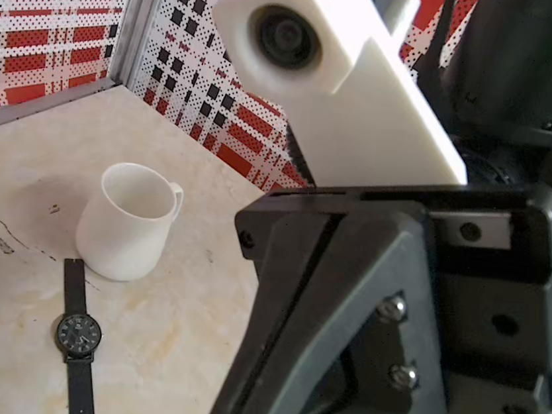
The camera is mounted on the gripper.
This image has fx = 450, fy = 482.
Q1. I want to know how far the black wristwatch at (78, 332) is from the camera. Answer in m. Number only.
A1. 0.408

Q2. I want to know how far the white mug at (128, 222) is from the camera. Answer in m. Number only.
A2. 0.426

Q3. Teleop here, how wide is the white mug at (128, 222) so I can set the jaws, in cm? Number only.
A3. 8.6

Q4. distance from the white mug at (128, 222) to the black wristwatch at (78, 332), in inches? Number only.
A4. 4.1

